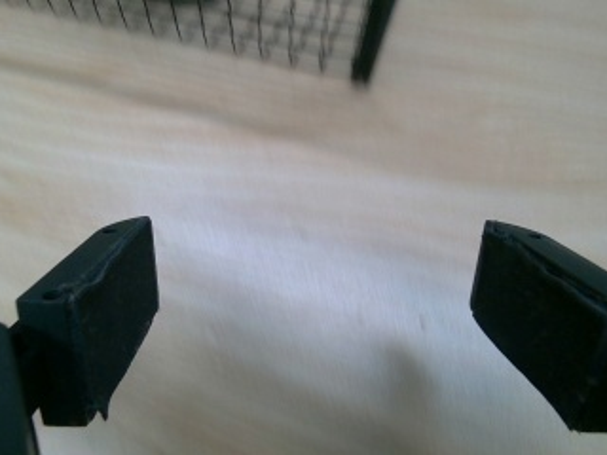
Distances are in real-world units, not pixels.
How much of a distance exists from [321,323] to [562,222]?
93 millimetres

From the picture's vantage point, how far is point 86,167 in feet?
0.482

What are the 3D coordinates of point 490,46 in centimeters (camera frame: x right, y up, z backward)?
(8.6, 8.4, -19.4)

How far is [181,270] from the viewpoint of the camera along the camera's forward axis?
0.425 feet

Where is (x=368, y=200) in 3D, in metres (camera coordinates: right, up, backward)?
(0.023, 0.010, -0.147)

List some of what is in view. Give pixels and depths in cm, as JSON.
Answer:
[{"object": "basket", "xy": [372, 44], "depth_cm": 18.6}]

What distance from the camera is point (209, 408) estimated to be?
4.35 inches

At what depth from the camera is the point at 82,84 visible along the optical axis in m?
0.168

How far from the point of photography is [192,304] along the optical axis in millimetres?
124

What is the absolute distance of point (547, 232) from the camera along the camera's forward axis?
145 mm

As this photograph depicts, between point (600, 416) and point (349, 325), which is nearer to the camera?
point (600, 416)

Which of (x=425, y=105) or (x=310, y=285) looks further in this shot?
(x=425, y=105)

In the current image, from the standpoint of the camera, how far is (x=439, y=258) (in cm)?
13.7

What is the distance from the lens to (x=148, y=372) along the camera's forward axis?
0.114 meters

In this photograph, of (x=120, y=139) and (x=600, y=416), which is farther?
(x=120, y=139)

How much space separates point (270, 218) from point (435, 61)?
11.0 cm

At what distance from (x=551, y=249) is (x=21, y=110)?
186mm

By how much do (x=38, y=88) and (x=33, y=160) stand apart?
4.0 cm
